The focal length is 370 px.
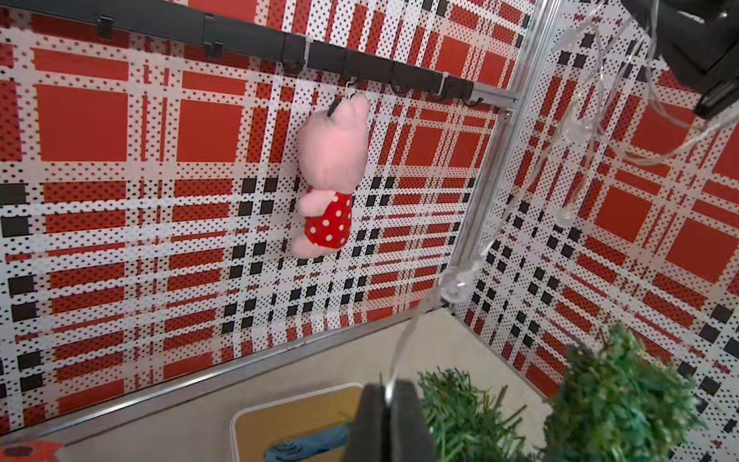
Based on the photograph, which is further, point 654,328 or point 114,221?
point 654,328

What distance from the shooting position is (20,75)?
12.60 inches

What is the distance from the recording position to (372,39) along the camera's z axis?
487 mm

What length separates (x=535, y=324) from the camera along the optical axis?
761 millimetres

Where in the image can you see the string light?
[455,284]

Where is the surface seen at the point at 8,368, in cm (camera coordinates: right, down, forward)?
(-40.5, 14.2, 45.1)

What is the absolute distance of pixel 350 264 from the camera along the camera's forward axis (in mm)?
710

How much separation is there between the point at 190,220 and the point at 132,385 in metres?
0.250

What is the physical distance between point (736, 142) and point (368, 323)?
65.7 centimetres

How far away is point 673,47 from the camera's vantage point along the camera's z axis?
247mm

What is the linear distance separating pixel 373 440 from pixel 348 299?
2.252 ft

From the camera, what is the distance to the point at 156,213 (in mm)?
454

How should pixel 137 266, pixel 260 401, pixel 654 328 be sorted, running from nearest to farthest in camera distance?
pixel 137 266
pixel 260 401
pixel 654 328

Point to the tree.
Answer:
[611, 414]

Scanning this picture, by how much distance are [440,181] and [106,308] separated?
0.559 meters

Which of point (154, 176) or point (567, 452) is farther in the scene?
point (154, 176)

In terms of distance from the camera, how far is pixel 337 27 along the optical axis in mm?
452

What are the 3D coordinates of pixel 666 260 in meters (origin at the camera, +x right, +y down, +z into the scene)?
(0.472, 0.042, 0.571)

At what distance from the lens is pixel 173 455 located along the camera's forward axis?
1.557 feet
